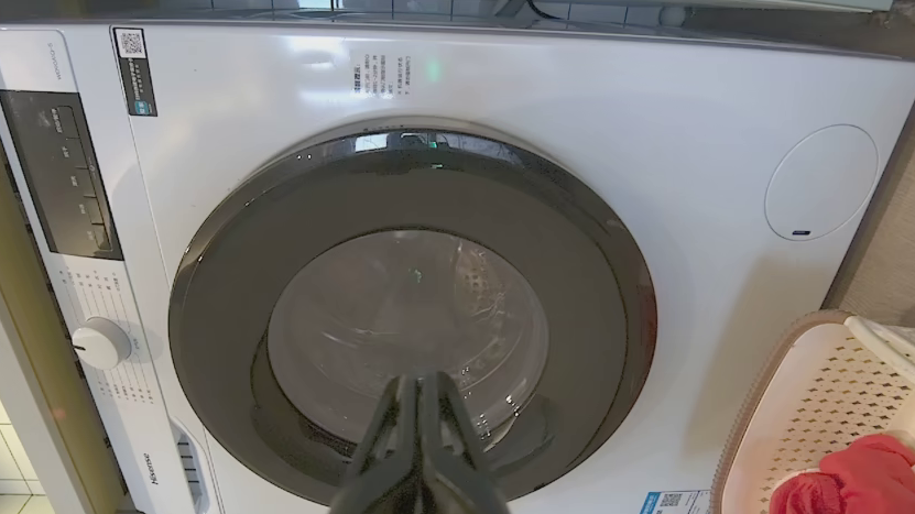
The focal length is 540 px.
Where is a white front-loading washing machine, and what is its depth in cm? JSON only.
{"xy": [536, 211], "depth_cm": 45.5}
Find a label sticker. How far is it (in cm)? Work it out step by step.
Pixel: (131, 44)
Opposite edges: (128, 29), (142, 116)
Span in pixels = sqrt((142 - 128)^2 + (116 - 29)^2) = 88 px
Physical span: about 6.7 cm
Distance = focal length * physical span / span in pixels = 540 * 6.7 / 88 = 41.1 cm
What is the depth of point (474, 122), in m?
0.459
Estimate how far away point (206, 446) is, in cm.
63.7
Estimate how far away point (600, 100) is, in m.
0.455
